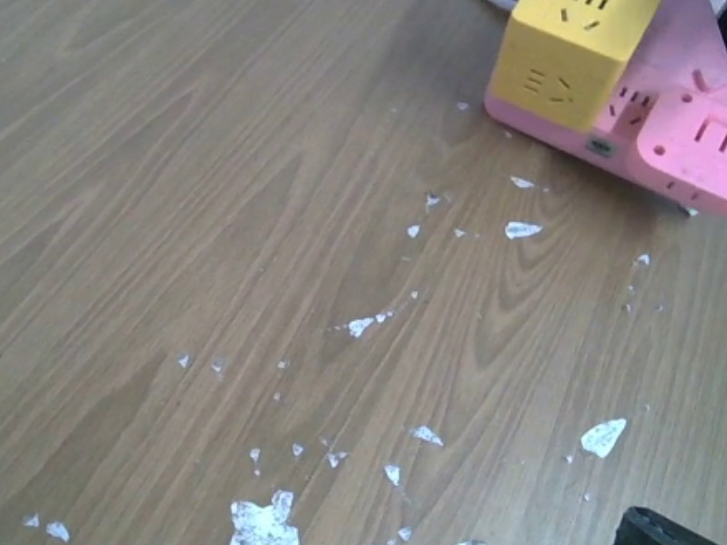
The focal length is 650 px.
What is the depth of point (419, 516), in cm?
27.0
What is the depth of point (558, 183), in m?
0.38
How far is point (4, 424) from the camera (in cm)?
25.8
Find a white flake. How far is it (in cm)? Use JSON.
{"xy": [601, 438], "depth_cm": 30.2}
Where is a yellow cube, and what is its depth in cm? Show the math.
Position in the image: (583, 15)
Edge pixels: (519, 0), (628, 59)
Apparent span = √((628 - 519)² + (59 - 0)²) = 124 px
True span ≈ 5.9 cm
Distance = focal length × true span / apparent span = 650 × 5.9 / 124 = 30.9 cm
